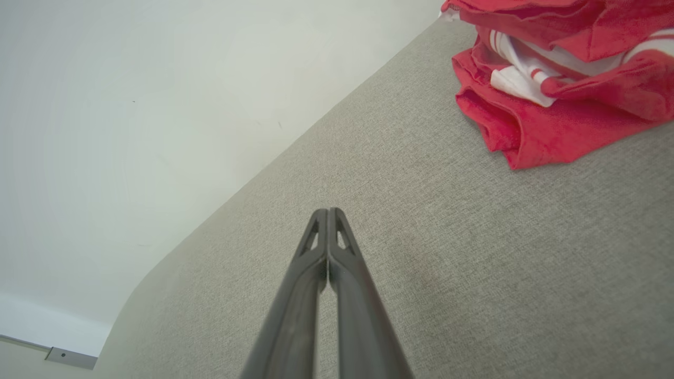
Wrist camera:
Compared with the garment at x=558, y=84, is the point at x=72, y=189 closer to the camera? no
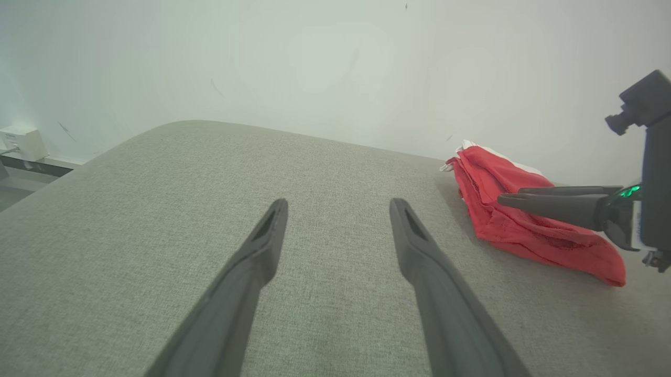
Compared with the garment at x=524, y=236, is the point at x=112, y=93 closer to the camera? no
